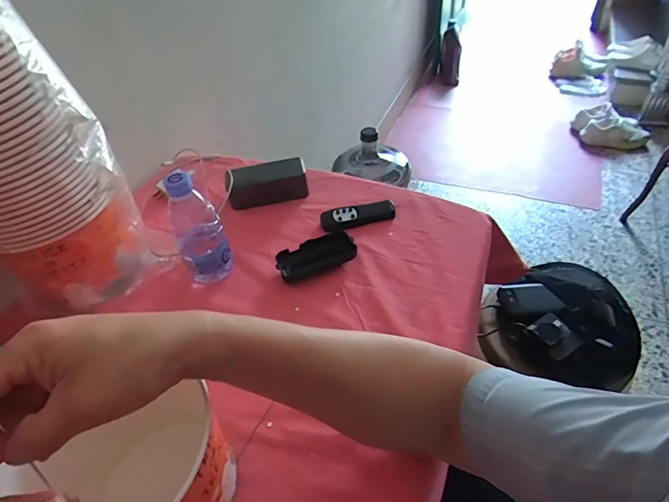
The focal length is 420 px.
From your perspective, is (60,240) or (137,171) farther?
(137,171)

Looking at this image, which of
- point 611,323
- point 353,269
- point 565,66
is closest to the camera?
point 353,269

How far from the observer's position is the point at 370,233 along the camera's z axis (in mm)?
629

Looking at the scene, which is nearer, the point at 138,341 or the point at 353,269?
the point at 138,341

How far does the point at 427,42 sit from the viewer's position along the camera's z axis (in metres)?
2.040

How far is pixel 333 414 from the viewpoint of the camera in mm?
347

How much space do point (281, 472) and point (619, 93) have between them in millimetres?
2423

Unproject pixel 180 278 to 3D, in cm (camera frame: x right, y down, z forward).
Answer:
(-22.1, 4.0, 60.5)

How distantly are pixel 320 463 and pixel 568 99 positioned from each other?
2.388 metres

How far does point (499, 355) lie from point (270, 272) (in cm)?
47.2

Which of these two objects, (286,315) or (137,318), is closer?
(137,318)

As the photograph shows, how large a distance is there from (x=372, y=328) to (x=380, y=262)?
104 mm

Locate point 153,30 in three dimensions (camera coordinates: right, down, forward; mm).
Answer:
(-310, -377, 723)

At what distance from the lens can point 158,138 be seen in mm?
840

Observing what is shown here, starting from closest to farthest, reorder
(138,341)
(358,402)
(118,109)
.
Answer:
(138,341), (358,402), (118,109)

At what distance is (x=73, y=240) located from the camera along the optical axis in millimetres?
497

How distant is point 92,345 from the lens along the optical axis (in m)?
0.253

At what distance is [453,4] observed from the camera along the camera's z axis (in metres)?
2.115

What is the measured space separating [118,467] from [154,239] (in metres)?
0.335

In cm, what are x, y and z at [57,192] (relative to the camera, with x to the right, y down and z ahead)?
(-30.2, -6.3, 45.9)

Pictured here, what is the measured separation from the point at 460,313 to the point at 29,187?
0.502 m

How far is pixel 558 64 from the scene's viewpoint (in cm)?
224.2

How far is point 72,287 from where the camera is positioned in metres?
0.540
